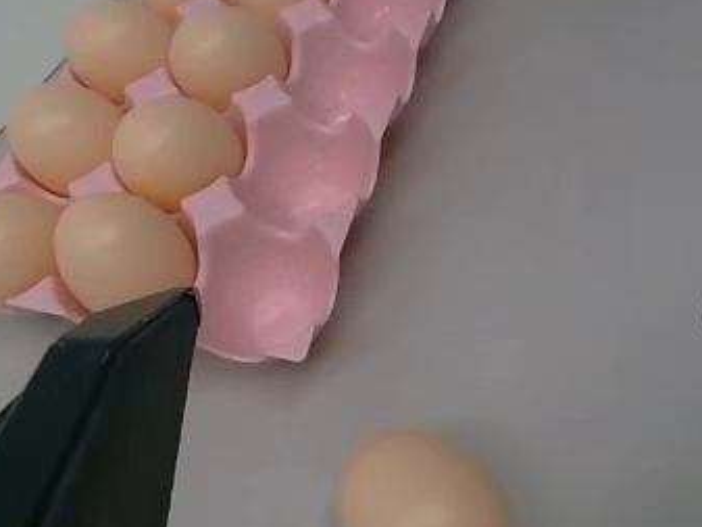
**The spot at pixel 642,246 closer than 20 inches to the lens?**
Yes.

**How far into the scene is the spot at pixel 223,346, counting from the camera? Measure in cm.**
25.0 centimetres.

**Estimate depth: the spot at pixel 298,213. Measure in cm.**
28.3 centimetres.

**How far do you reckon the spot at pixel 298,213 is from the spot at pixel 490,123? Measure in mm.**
84 millimetres.

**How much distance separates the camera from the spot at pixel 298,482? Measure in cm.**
23.9 centimetres.

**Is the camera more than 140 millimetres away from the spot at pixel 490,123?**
Yes.

